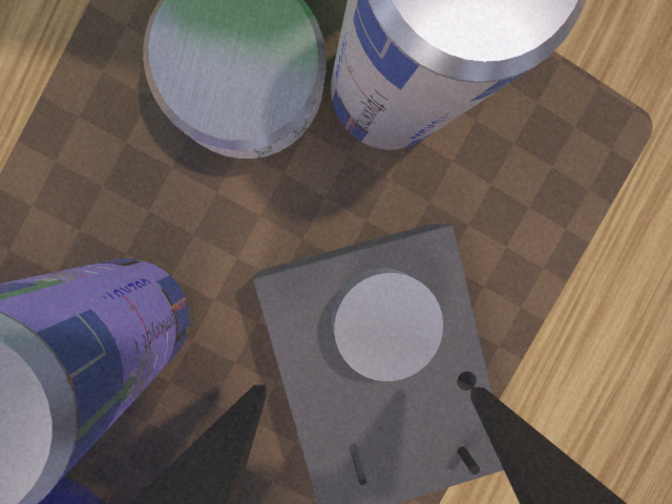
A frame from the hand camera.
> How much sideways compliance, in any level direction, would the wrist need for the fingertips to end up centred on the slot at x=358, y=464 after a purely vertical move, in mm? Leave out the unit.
59
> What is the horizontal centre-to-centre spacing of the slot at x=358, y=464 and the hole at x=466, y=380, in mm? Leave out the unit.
70
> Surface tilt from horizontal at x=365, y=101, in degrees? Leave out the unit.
90
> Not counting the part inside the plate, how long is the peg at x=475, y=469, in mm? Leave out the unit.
16
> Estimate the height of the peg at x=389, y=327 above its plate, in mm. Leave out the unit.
19
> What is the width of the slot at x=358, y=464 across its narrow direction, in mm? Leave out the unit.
4
